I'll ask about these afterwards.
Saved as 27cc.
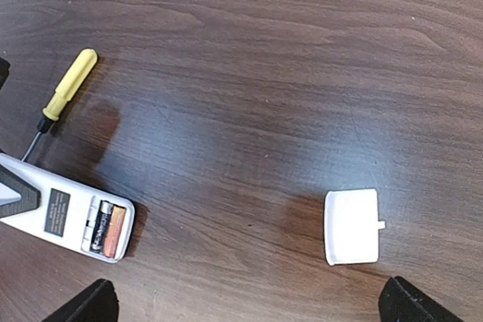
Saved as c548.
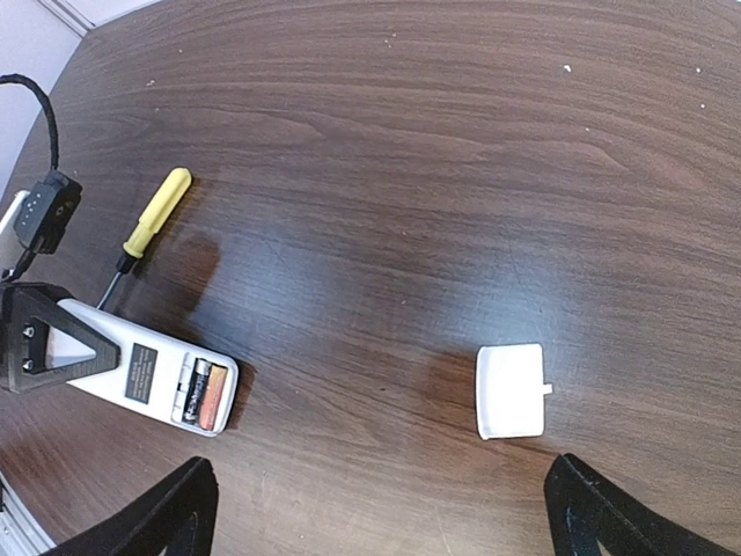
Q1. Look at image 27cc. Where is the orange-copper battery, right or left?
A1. left

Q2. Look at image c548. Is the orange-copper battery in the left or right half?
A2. left

